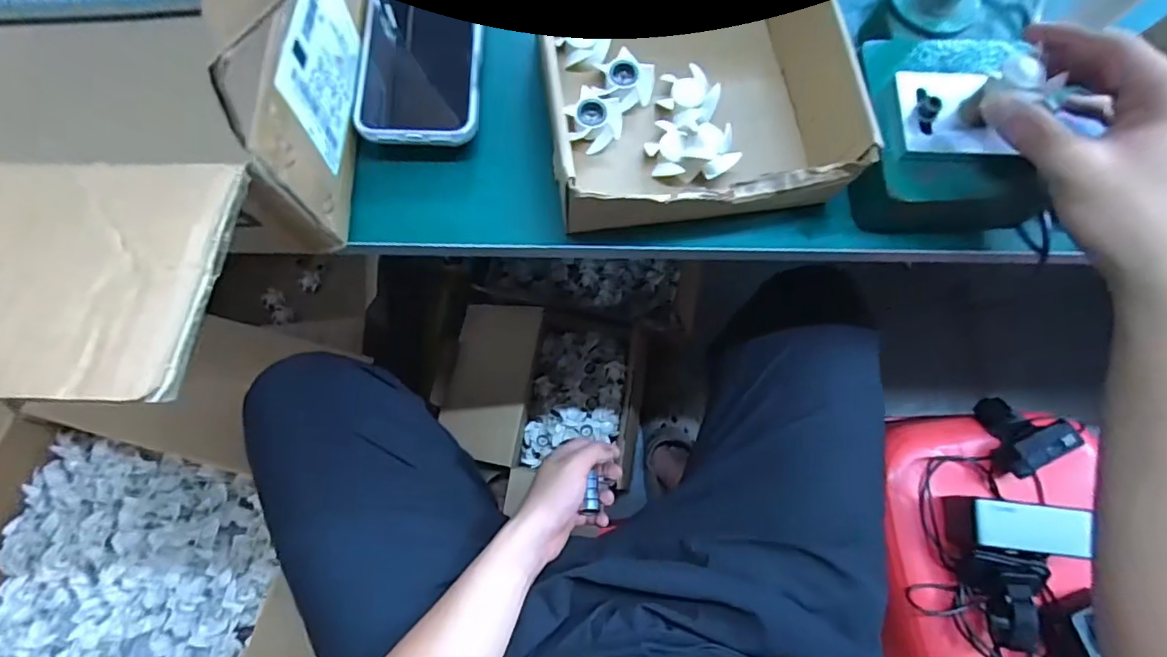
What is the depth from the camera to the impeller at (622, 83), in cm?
39.8
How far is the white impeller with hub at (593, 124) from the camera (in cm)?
38.6
